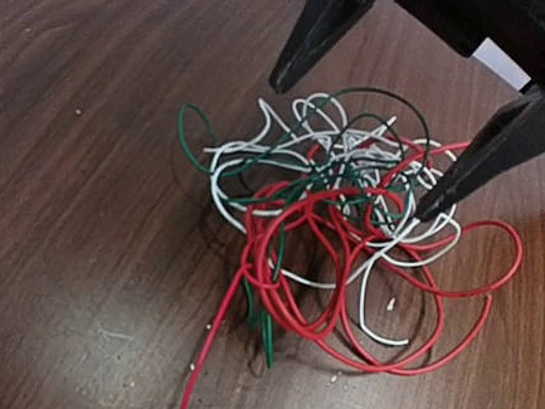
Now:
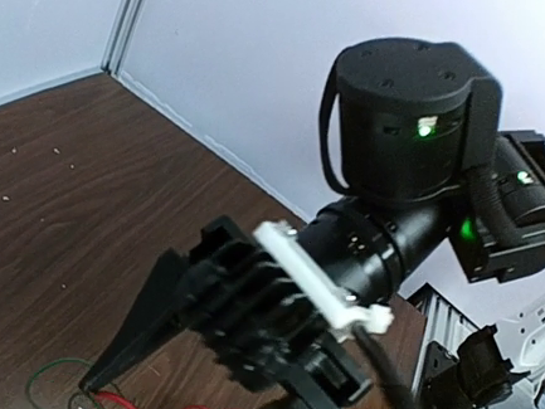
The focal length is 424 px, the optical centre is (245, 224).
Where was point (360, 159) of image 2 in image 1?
moved
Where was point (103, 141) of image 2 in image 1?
out of view
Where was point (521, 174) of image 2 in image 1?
out of view
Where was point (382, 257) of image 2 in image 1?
moved
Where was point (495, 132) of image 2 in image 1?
moved
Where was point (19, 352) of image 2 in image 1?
[21, 239]
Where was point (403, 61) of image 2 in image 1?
moved
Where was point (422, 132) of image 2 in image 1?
out of view
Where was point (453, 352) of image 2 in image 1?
out of view
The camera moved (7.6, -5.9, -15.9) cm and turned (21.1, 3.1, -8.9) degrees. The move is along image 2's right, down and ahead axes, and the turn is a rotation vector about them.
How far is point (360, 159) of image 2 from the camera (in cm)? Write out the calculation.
In image 1: it moved, so can't triangulate
Depth ≈ 17.3 cm
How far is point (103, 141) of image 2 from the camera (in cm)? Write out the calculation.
In image 1: out of view, so can't triangulate
Depth ≈ 58.4 cm
